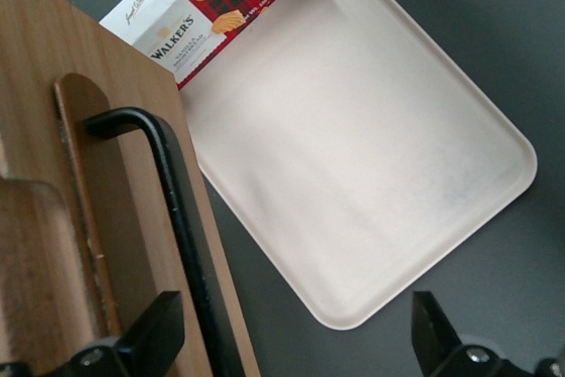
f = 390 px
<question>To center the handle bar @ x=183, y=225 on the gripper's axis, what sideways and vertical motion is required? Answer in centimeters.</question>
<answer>4.8 to the left, then 2.6 up</answer>
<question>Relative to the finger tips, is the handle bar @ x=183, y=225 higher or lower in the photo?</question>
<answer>higher</answer>
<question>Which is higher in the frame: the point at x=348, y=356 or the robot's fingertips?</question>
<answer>the robot's fingertips</answer>
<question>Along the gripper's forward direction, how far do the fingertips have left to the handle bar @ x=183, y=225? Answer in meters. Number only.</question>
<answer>0.014</answer>
